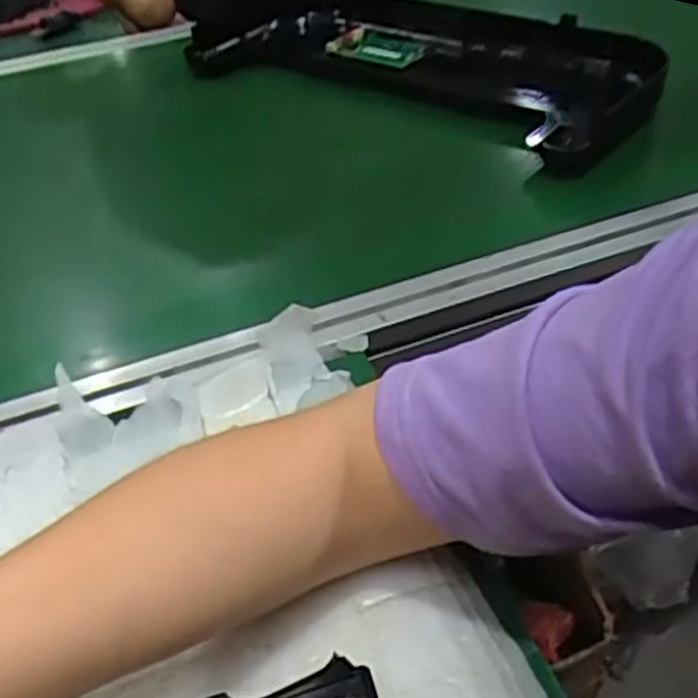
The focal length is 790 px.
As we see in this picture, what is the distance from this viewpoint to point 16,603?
23.4 centimetres

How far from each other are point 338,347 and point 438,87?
39.3 centimetres

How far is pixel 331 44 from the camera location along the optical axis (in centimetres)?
81.6

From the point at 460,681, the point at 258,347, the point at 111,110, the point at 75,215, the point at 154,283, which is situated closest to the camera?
the point at 460,681

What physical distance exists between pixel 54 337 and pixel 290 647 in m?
1.065

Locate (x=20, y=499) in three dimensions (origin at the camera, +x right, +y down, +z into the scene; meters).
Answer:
(-0.169, 0.078, 0.408)

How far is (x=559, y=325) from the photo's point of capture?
28.4cm

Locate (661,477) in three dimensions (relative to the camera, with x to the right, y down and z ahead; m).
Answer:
(0.104, 0.043, 0.258)

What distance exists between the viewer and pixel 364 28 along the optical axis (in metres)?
0.830

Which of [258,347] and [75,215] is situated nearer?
[258,347]

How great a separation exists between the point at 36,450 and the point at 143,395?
69 millimetres

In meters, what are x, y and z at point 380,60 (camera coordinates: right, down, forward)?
(0.033, -0.297, 0.812)

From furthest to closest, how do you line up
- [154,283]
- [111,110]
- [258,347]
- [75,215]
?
[154,283]
[75,215]
[111,110]
[258,347]

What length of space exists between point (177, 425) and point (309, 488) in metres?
0.168

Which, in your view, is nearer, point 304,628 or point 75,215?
point 304,628

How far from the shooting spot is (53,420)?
46.2cm

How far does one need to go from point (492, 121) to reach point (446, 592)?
20.62 inches

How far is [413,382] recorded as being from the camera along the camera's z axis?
1.038ft

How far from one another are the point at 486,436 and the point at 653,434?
58mm

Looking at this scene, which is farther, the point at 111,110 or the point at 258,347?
the point at 111,110

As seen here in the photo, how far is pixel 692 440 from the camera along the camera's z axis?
0.245m

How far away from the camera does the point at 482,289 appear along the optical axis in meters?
0.517

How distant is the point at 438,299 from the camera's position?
1.683ft
